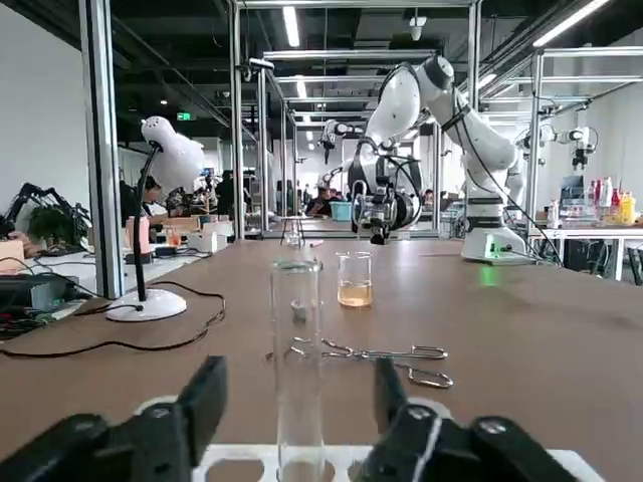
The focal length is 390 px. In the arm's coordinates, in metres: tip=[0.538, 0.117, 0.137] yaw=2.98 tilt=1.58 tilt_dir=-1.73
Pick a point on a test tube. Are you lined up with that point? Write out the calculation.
Test tube: at (296, 351)
Going straight down, the gripper lands at: (302, 372)
Error right in the picture: about -0.002 m
Error up in the picture: about -0.001 m
Picture right, in the arm's axes = (cos(yaw), sin(yaw)) = (cos(2.98), sin(2.98)) = (-0.987, 0.161)
Picture up, in the arm's axes = (-sin(yaw), cos(yaw)) = (-0.161, -0.987)
Move = error right * picture right + error up * picture up = -0.002 * (-0.987, 0.161) + (-0.001) * (-0.161, -0.987) = (0.002, 0.001) m
Target = tip + move = (0.538, 0.117) + (0.002, 0.001) = (0.540, 0.118) m
Length of the move = sqrt(0.002^2 + 0.001^2) = 0.002 m
Lined up (within 0.02 m)? 0.002 < 0.02, so yes
